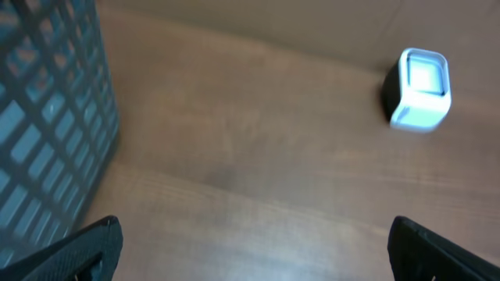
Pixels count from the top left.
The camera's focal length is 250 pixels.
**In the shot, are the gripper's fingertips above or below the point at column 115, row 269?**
Above.

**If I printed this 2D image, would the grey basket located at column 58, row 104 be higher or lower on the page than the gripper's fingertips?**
Higher.

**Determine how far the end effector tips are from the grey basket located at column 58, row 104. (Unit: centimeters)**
About 19.5 centimeters.

